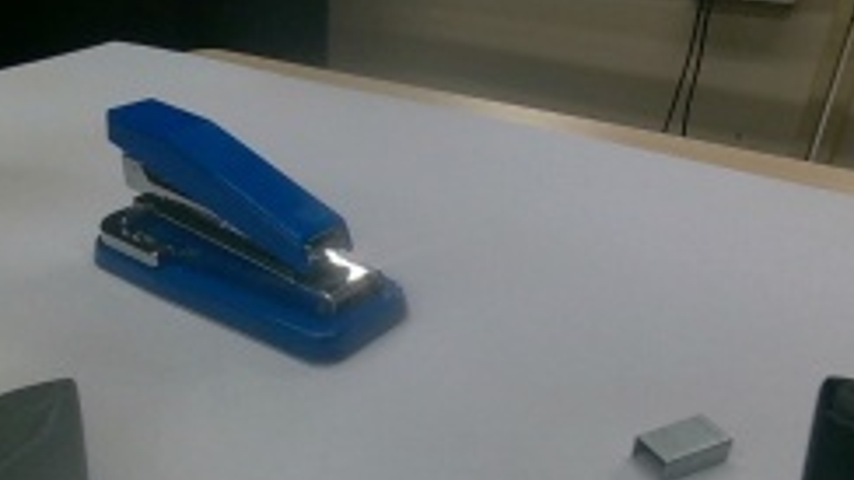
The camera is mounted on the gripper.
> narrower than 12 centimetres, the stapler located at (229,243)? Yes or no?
Yes.
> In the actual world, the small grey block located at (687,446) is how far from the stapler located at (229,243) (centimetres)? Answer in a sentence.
The real-world distance between the small grey block located at (687,446) and the stapler located at (229,243) is approximately 16.8 centimetres.
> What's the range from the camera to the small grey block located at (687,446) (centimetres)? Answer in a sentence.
From where the picture was taken, the small grey block located at (687,446) is about 20.5 centimetres away.
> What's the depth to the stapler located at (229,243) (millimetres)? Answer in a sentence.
The stapler located at (229,243) appears at a camera distance of 277 millimetres.
